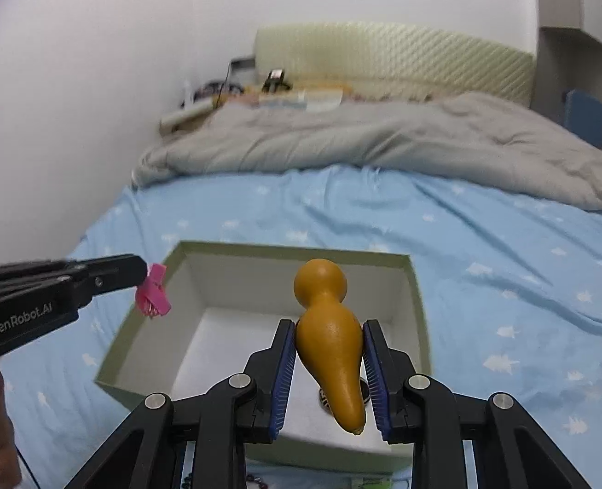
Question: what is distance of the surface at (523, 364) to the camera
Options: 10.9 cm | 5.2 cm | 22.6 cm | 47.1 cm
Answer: 22.6 cm

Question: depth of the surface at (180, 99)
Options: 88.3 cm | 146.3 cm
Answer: 146.3 cm

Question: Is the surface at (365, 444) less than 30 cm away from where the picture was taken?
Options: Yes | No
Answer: Yes

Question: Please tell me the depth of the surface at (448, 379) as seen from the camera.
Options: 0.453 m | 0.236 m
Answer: 0.236 m

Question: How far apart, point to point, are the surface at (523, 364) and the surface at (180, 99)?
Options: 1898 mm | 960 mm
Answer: 1898 mm

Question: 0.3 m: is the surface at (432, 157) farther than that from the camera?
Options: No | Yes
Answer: Yes

